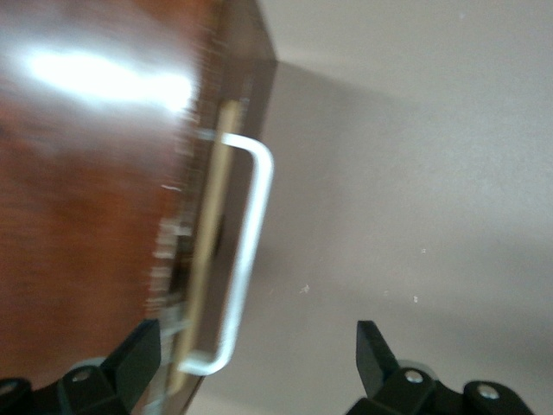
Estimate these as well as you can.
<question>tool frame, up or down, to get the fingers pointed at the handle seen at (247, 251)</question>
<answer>up</answer>
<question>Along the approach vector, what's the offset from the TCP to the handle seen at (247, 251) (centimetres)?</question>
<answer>roughly 5.7 centimetres</answer>
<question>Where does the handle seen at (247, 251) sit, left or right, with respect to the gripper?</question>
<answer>left</answer>
